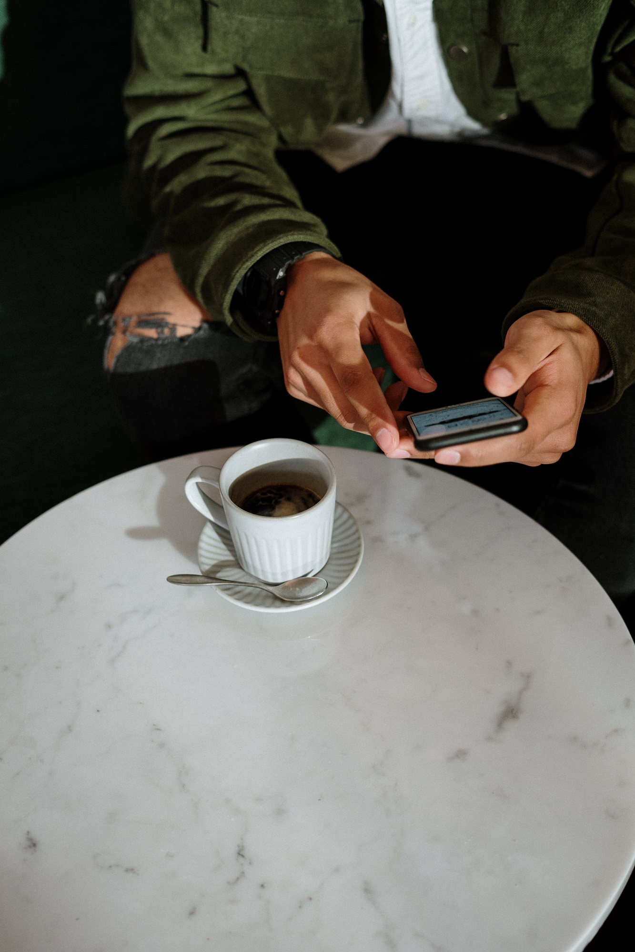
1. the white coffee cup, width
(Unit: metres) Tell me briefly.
Just about 0.106 m.
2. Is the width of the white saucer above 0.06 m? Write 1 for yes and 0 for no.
1
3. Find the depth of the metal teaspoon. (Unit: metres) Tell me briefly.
0.822 m, roughly.
